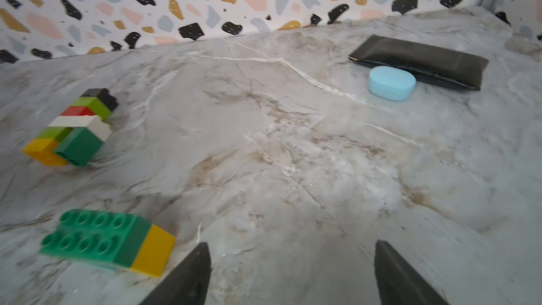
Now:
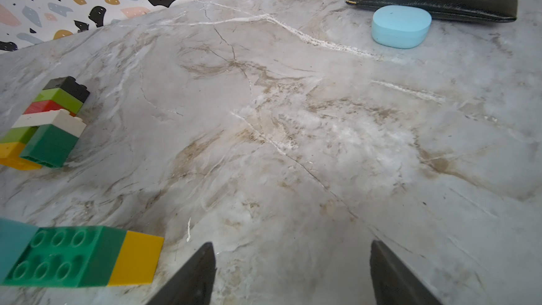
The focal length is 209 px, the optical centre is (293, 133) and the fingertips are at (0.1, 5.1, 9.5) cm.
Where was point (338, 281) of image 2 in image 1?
[328, 287]
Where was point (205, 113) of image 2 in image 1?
[222, 134]
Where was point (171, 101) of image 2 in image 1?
[192, 120]
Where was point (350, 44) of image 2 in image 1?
[350, 92]
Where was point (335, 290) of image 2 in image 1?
[325, 295]
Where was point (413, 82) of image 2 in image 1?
[399, 128]
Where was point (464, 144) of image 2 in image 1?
[438, 183]
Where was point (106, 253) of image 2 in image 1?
[135, 239]
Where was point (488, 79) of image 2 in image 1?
[459, 133]
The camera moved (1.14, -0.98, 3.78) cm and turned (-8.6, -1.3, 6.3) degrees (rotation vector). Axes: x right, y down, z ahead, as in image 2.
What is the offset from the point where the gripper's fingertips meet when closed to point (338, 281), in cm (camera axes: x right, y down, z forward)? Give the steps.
In image 1: (328, 287)
Lens distortion: small
With the camera's turn undone = (328, 287) rotated by (8.6, 1.3, -6.3) degrees = (343, 239)
Parallax in y = 239 - 281 = -42 px
Pixels from centre = 239 - 133 = 106 px
Depth = (focal length × move down - pixels from centre × move ahead) / parallax = (209 × (-0.98) - 106 × 3.78) / (-42) = (-204.82 - 400.68) / (-42) = -605.5 / (-42) = 14.4 cm
Right of the camera ≈ 3.1 cm
Down from the camera ≈ 9.5 cm
From the fingertips = (right, down, depth) - fingertips = (3.1, 9.5, 14.4) - (0.1, 5.1, 9.5) = (3.0, 4.4, 4.9) cm
Between the fingers? no
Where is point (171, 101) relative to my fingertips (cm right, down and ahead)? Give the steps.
In image 1: (192, 120)
Lens distortion: small
With the camera's turn undone = (192, 120) rotated by (8.6, 1.3, -6.3) degrees = (194, 99)
Parallax in x = 194 - 171 = 23 px
Pixels from centre = 194 - 293 = -99 px
Depth = (focal length × move right - pixels from centre × move ahead) / parallax = (209 × 1.14 - (-99) × 3.78) / 23 = (238.26 - (-374.22)) / 23 = 612.48 / 23 = 26.6 cm
Right of the camera ≈ -15.5 cm
Down from the camera ≈ -3.9 cm
From the fingertips = (right, down, depth) - fingertips = (-15.5, -3.9, 26.6) - (0.1, 5.1, 9.5) = (-15.6, -9.0, 17.1) cm
Between the fingers? no
